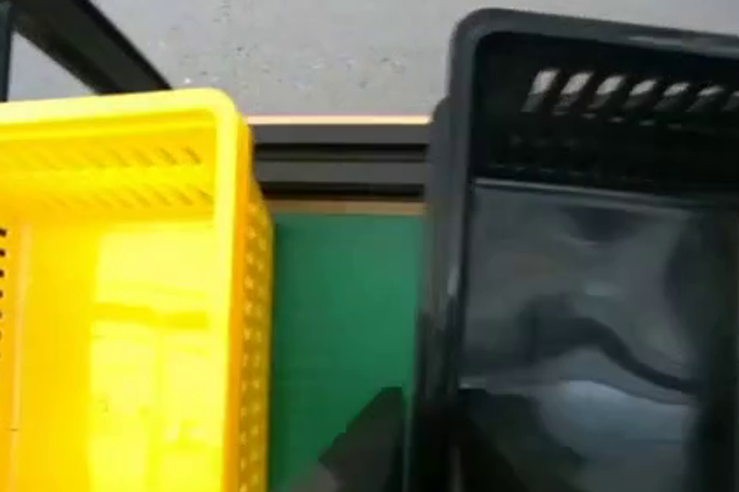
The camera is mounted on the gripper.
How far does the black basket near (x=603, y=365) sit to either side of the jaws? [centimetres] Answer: right: 5.7 centimetres
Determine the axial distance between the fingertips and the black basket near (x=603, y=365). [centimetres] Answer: 5.8 centimetres
